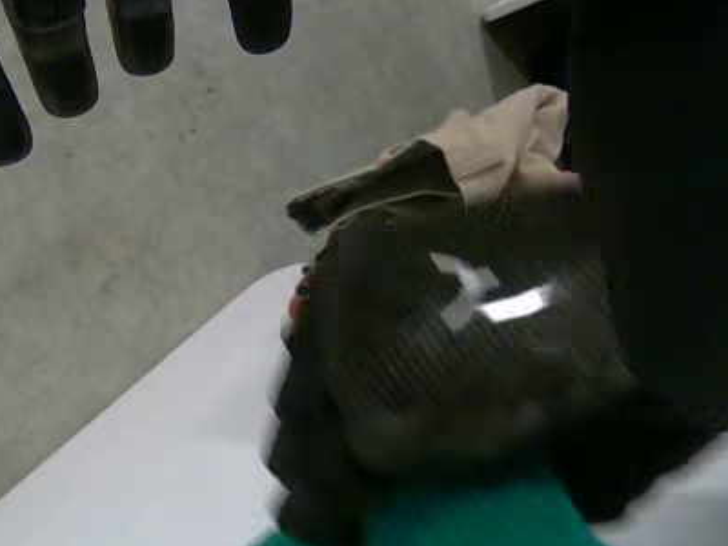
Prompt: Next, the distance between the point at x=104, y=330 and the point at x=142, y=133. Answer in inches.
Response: 9.6 inches.

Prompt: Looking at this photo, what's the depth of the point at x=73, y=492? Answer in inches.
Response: 22.2 inches.

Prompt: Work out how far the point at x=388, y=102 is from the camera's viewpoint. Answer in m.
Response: 1.303 metres.

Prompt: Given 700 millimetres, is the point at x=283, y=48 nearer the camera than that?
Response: No.

